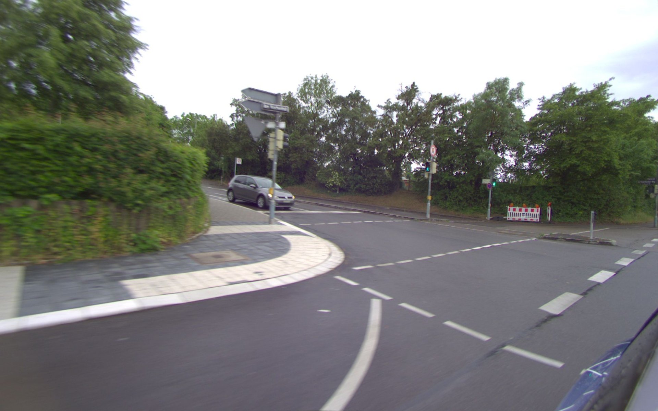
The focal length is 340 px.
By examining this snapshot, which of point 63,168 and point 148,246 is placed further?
point 148,246

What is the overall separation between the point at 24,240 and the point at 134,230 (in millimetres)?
1638

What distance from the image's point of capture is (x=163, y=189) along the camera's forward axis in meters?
7.31

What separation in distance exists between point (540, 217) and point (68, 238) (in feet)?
90.4

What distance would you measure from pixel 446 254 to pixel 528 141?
2410cm

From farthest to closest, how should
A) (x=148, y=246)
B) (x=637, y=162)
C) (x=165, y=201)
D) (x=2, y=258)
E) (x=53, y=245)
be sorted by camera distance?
(x=637, y=162)
(x=165, y=201)
(x=148, y=246)
(x=53, y=245)
(x=2, y=258)

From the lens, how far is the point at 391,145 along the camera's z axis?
99.1 ft

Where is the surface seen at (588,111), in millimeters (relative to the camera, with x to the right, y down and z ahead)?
(18816, -6186, 24287)

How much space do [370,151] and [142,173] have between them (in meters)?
25.1

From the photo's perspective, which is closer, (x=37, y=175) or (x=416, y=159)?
(x=37, y=175)

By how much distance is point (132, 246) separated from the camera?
667cm

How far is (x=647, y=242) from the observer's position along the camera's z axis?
13414 millimetres

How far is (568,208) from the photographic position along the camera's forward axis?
2532cm

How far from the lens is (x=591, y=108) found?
23827 mm

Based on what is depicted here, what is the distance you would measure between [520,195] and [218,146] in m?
28.9

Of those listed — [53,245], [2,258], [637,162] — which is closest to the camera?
[2,258]

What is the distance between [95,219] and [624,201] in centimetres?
3377

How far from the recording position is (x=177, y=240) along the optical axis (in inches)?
296

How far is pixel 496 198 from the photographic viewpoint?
87.9ft

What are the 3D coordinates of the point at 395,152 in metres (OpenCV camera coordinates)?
(6.65, -4.40, 32.03)

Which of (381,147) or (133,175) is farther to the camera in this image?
(381,147)

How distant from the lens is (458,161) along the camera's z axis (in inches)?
1038

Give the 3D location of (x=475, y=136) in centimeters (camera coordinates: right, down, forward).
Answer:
(1136, -470, 2561)
